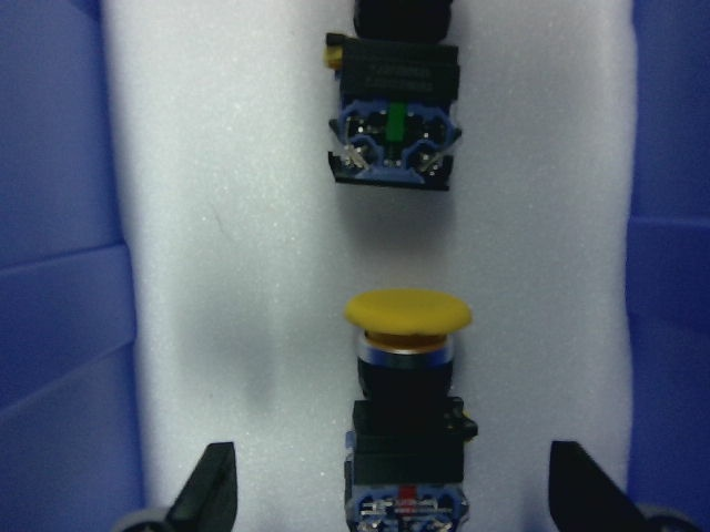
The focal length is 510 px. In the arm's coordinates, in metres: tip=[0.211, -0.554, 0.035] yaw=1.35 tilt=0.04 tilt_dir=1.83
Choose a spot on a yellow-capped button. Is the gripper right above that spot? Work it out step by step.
Yellow-capped button: at (405, 388)
Spot straight below the gripper: (397, 452)
Error right in the image ≈ 0.002 m
Error up in the image ≈ 0.023 m
Image right, in the arm's axes = (cos(yaw), sin(yaw)) = (cos(1.35), sin(1.35)) = (0.219, 0.976)
Image up, in the arm's axes = (-sin(yaw), cos(yaw)) = (-0.976, 0.219)
Move = error right · image right + error up · image up = 0.002 · (0.219, 0.976) + 0.023 · (-0.976, 0.219) = (-0.022, 0.007) m
New position = tip + move = (0.211, -0.554) + (-0.022, 0.007) = (0.189, -0.547) m
Distance to move = √((-0.022)² + 0.007²) = 0.023 m
Lined up (within 0.02 m)? 0.023 ≥ 0.02, so no
